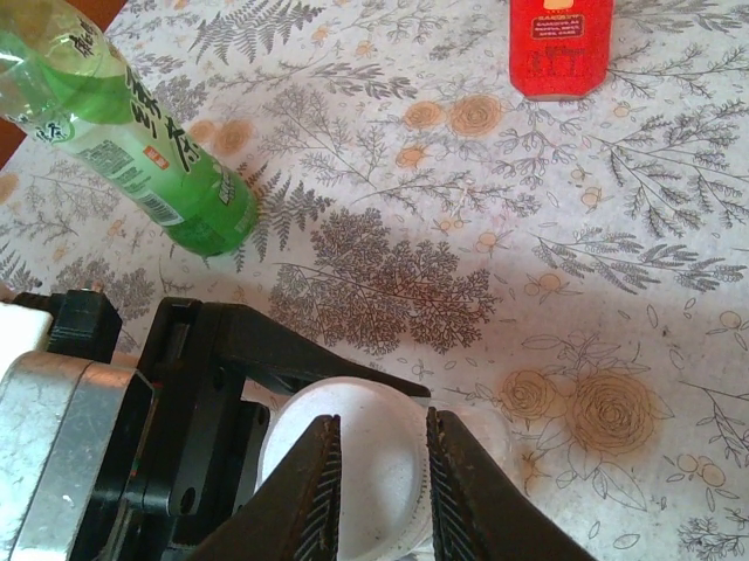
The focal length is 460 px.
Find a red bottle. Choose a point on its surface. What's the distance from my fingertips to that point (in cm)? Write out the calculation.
Where the fingertips would meet: pixel (385, 437), depth ≈ 9.6 cm
Red bottle: pixel (559, 47), depth ≈ 27.5 cm
Forward = object depth − fingertip depth = 27.5 − 9.6 = 17.9 cm
Right of the fingertips ≈ 11.0 cm
Down from the fingertips ≈ -17.7 cm
Straight-line distance = √(forward² + right² + down²) = √(17.9² + 11.0² + (-17.7)²) = 27.5 cm
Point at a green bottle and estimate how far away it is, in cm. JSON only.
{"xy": [141, 152], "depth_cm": 25.8}
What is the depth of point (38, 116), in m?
0.218
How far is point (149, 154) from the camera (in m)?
0.262
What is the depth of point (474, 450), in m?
0.073
